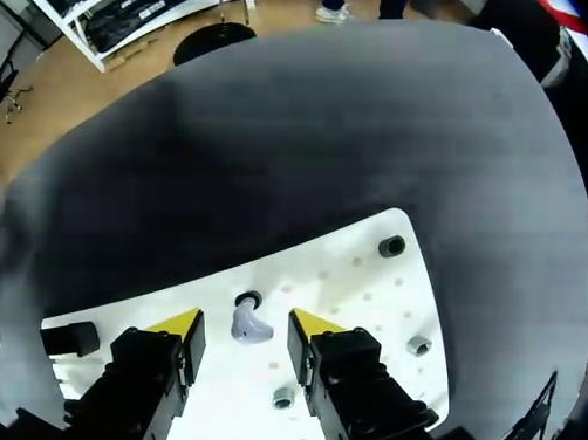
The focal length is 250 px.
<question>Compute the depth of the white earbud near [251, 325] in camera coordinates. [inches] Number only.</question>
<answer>3.8</answer>
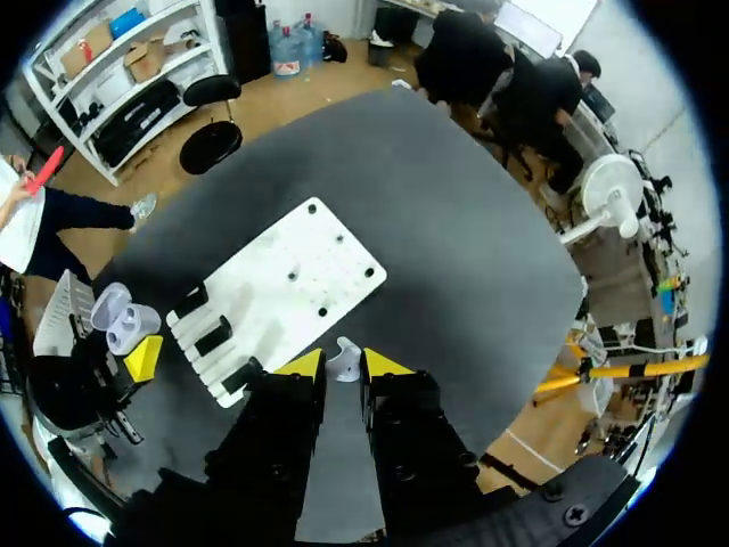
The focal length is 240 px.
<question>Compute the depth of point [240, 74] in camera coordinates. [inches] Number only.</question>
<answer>54.1</answer>
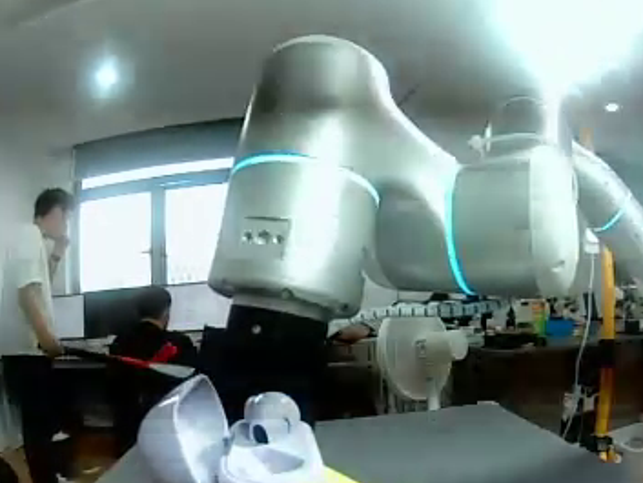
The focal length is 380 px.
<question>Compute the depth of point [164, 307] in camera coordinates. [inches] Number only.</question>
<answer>67.9</answer>
